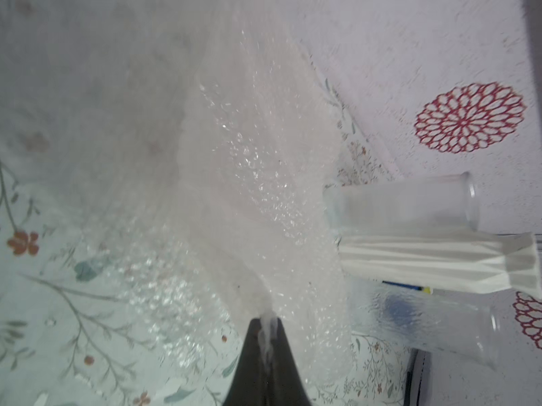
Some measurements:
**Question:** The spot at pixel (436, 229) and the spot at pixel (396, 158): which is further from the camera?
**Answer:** spot at pixel (396, 158)

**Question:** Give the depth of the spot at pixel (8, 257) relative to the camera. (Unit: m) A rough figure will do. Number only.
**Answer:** 0.17

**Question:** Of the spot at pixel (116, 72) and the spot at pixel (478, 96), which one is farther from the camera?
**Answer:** spot at pixel (478, 96)

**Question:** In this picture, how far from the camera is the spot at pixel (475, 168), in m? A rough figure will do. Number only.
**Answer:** 0.53

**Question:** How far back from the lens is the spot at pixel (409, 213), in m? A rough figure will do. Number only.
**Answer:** 0.29

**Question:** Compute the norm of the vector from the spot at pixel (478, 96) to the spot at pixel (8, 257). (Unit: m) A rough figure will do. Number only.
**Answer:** 0.65

